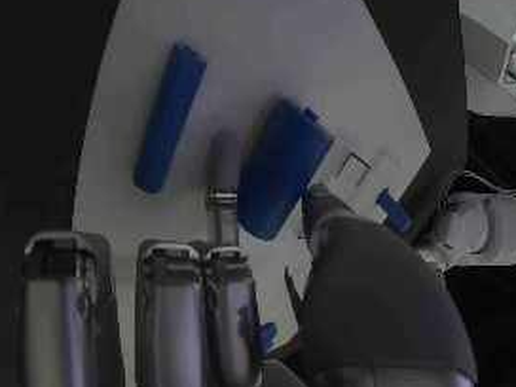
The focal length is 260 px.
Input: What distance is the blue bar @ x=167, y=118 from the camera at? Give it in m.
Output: It's 0.093 metres away.
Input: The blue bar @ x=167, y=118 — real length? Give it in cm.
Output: Maybe 5.1 centimetres.
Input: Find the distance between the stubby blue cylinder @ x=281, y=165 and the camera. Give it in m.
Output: Looks like 0.127 metres.
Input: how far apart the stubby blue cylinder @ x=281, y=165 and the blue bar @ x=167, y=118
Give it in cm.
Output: About 5.9 centimetres.
